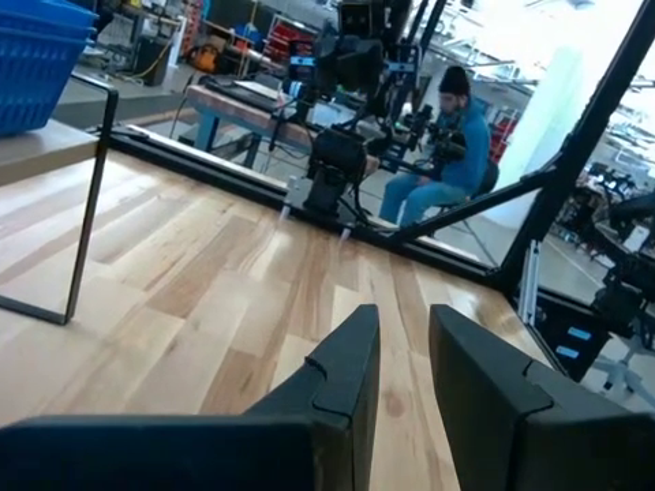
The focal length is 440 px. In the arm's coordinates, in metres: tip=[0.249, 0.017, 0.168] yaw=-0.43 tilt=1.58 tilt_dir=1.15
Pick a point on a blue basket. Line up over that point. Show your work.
Blue basket: pixel (2, 67)
Spot straight below the gripper: below the picture
Gap right in the picture ~ -0.189 m
Gap up in the picture ~ 0.115 m
Picture right, in the arm's axes = (cos(yaw), sin(yaw)) = (cos(-0.43), sin(-0.43)) = (0.909, -0.417)
Picture up, in the arm's axes = (-sin(yaw), cos(yaw)) = (0.417, 0.909)
Move = gap right * picture right + gap up * picture up = -0.189 * (0.909, -0.417) + 0.115 * (0.417, 0.909) = (-0.124, 0.183) m
New position = tip + move = (0.249, 0.017) + (-0.124, 0.183) = (0.125, 0.200) m
Length of the move = sqrt((-0.124)**2 + 0.183**2) = 0.221 m
Lined up already (within 0.02 m)? 0.221 >= 0.02, so no
